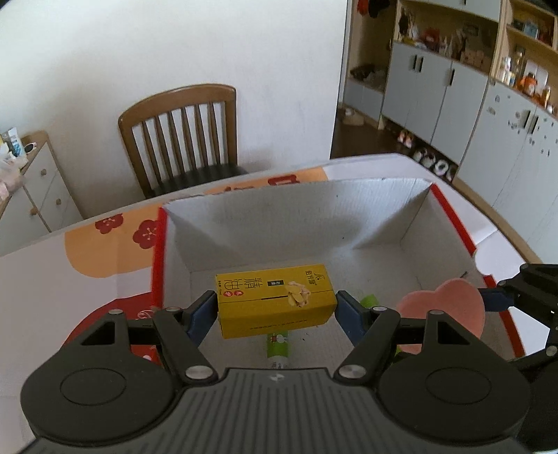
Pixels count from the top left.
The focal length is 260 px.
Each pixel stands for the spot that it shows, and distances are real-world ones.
**How far from the spot at pixel column 140, row 397 is the spot at pixel column 278, row 319?**
The distance separating the spot at pixel column 278, row 319 and the spot at pixel column 140, row 397 is roughly 10 centimetres.

**What distance separates the spot at pixel column 194, row 211 from the spot at pixel column 492, row 147?**
Between the spot at pixel column 194, row 211 and the spot at pixel column 492, row 147, the distance is 205 centimetres.

**Judge whether the spot at pixel column 230, row 298 lies more than 33 centimetres away from the camera. Reply YES or NO.**
NO

**Can you tell if the spot at pixel column 374, row 172 is closer to the camera than the spot at pixel column 180, row 272? Reply YES or NO.**
NO

**I need to know: is the spot at pixel column 492, row 147 nearer the camera than the spot at pixel column 140, row 397 is? Reply YES or NO.**
NO

**How far away does the spot at pixel column 278, row 319 sit from the point where this was shot?**
The spot at pixel column 278, row 319 is at a depth of 14 centimetres.

